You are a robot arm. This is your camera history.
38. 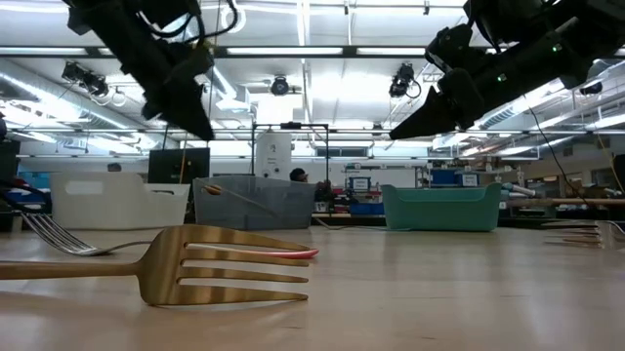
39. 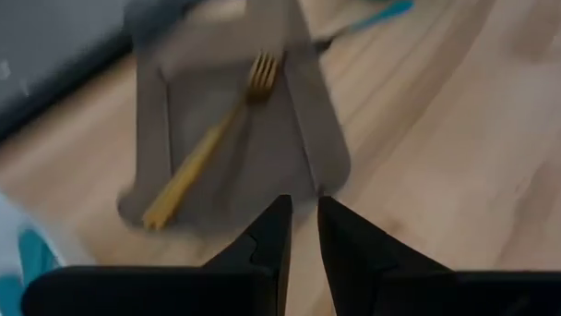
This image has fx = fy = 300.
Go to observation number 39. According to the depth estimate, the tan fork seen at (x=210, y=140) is 21.6 centimetres from the camera.
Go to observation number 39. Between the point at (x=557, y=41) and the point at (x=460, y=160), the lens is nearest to the point at (x=460, y=160).
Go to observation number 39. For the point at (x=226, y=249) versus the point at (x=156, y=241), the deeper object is the point at (x=156, y=241).
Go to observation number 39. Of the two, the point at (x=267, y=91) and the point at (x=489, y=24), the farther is the point at (x=489, y=24).
